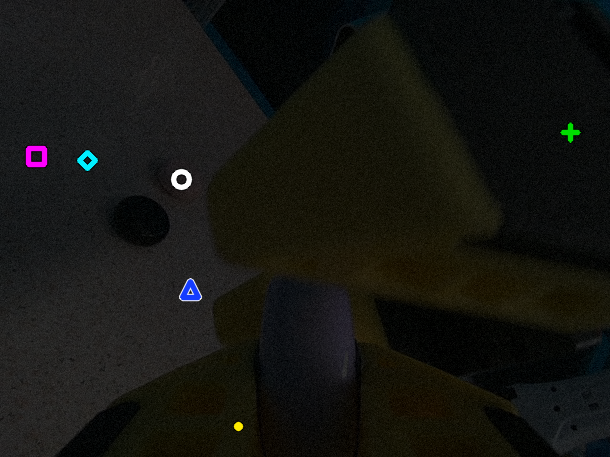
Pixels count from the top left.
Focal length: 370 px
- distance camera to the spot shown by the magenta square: 30.1 cm.
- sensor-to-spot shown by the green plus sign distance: 4.5 cm.
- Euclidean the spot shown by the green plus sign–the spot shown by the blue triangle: 33.9 cm.
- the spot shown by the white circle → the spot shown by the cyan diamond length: 8.7 cm.
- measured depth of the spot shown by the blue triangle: 34.5 cm.
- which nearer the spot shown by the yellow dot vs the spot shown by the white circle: The spot shown by the yellow dot.
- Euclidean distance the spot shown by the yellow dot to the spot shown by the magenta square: 33.1 cm.
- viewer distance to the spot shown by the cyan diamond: 33.5 cm.
